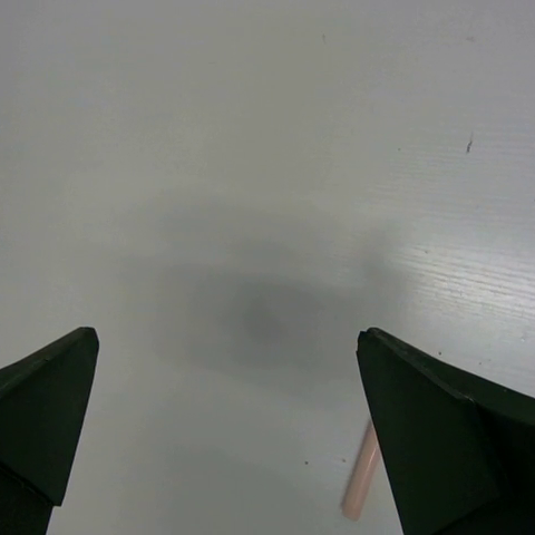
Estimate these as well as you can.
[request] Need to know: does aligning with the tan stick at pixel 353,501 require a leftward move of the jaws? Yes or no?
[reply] No
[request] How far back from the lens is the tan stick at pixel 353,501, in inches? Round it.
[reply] 13 in
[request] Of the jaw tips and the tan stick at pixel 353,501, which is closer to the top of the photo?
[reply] The jaw tips
